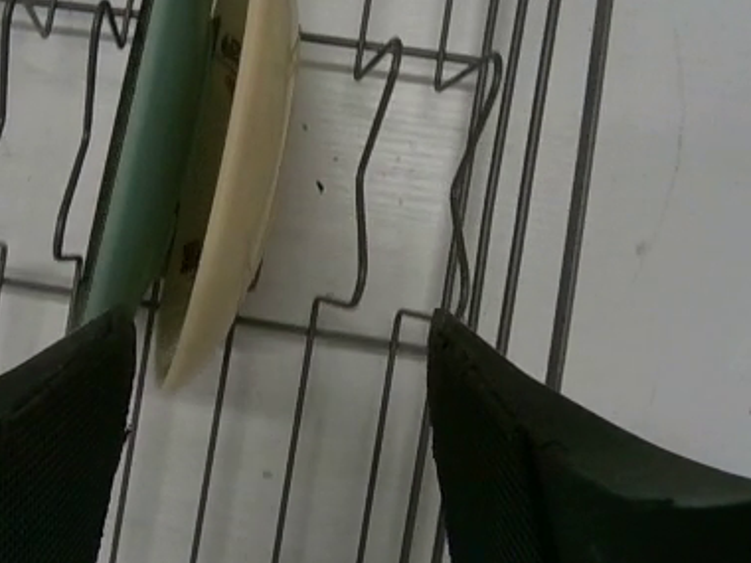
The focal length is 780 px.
The side of the gripper that the teal-green plate at (x=149, y=131) is on is the left.
Moving straight along its axis, the tool tip reaches the level of the teal-green plate at (x=149, y=131) after 4.5 centimeters.
The distance from the fingertips to the cream plate at (x=240, y=131) is 4.7 centimeters.
